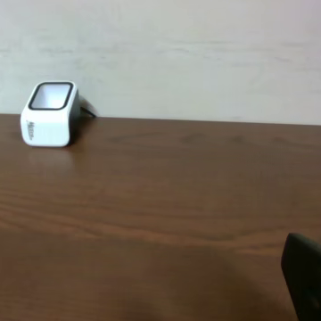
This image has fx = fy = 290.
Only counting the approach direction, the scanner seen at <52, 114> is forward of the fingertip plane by 41 cm.
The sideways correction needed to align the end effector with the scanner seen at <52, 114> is 13 cm to the left.
